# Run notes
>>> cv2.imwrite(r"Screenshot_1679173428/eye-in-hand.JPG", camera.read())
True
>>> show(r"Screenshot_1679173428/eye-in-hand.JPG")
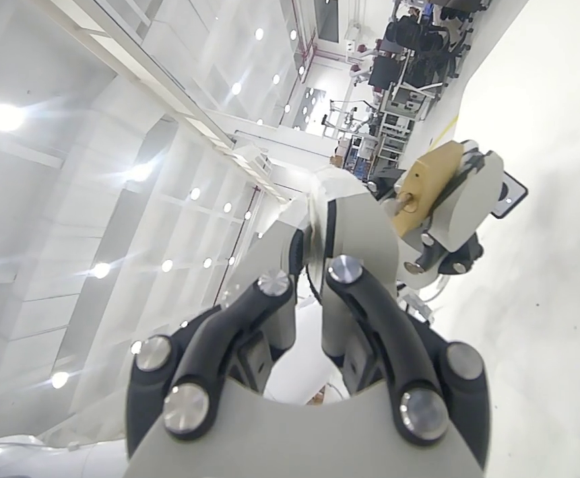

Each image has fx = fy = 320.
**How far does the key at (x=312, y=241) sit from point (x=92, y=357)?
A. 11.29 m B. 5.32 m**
B

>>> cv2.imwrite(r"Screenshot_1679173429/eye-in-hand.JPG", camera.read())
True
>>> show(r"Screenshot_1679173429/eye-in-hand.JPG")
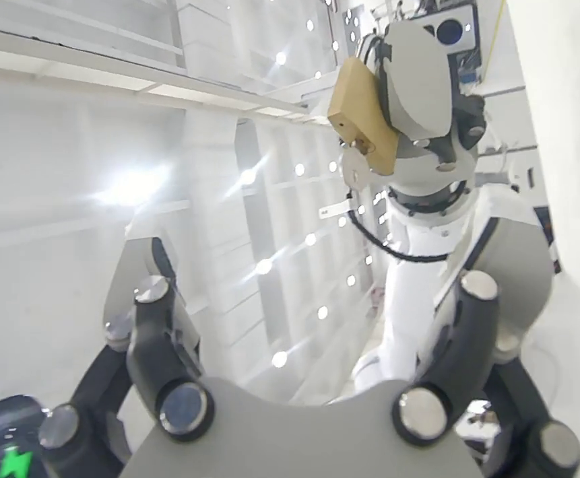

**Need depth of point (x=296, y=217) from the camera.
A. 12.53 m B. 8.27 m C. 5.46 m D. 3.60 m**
C

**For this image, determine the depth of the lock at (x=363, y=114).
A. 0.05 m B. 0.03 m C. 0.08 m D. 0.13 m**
D

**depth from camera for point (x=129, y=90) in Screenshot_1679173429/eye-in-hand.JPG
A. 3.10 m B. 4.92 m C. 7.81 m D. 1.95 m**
A

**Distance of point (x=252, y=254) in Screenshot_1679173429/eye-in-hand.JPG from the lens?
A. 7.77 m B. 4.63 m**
B

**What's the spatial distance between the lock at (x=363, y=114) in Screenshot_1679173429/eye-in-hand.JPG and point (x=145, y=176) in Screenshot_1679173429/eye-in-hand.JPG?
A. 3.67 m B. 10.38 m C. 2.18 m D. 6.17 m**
A

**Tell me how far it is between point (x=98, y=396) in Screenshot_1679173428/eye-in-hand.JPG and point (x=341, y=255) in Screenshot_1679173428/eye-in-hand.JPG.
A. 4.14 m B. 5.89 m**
B

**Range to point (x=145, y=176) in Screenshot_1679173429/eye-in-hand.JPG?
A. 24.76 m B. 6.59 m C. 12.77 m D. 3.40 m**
D

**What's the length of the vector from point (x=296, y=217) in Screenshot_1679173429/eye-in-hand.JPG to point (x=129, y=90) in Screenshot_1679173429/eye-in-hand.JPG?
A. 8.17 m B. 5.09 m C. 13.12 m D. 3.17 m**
D

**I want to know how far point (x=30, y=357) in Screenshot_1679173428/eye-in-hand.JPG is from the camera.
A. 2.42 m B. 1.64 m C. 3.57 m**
C

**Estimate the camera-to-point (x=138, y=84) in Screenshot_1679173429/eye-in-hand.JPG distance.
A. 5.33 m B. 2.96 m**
B

